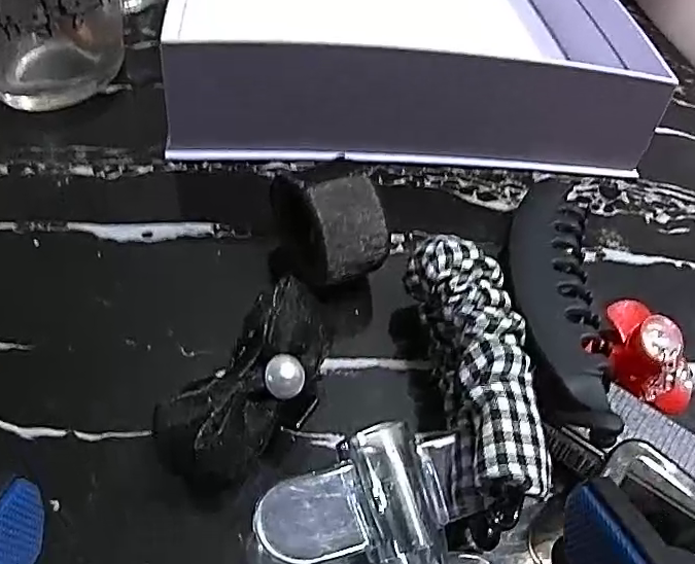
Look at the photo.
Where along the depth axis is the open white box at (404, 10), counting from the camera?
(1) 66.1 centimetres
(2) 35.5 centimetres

2

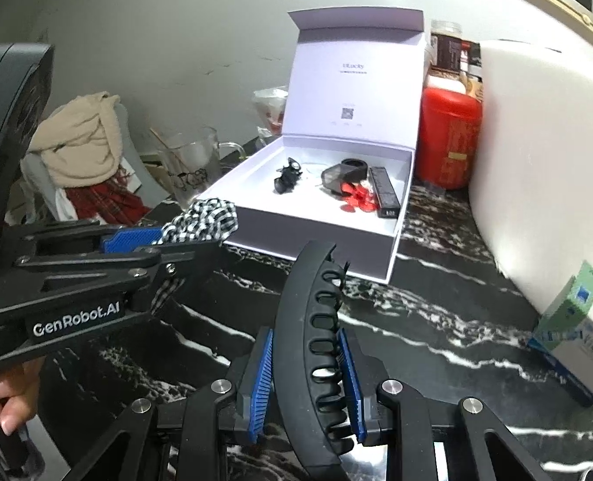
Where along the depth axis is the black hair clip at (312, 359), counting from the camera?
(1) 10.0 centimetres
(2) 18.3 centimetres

1

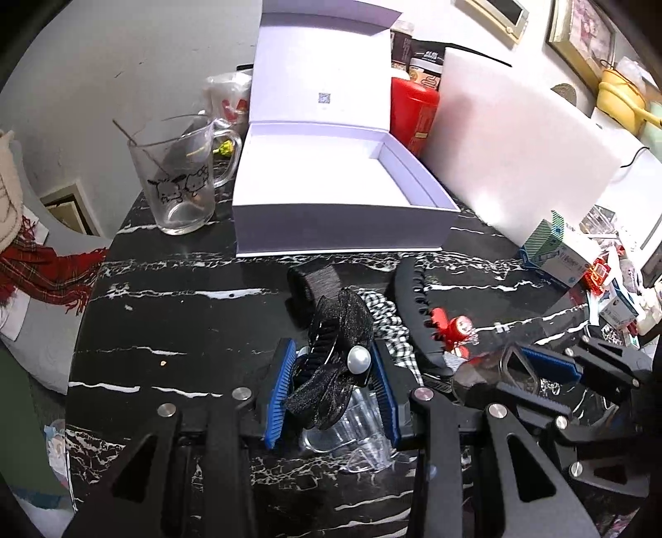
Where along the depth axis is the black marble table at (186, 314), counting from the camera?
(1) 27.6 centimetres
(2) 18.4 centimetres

2

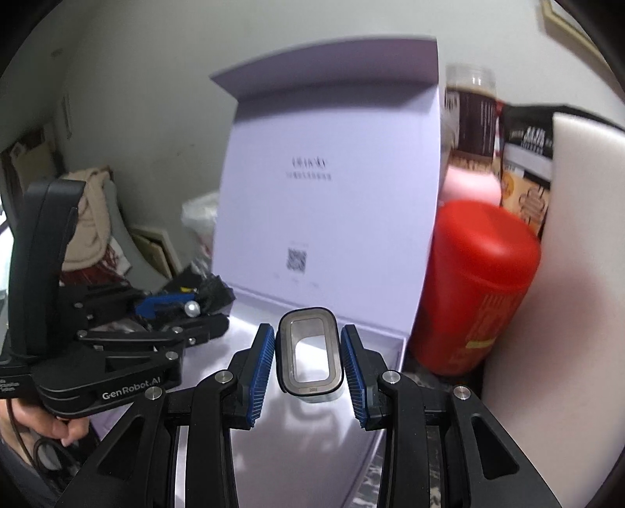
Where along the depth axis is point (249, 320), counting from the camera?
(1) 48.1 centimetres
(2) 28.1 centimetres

2

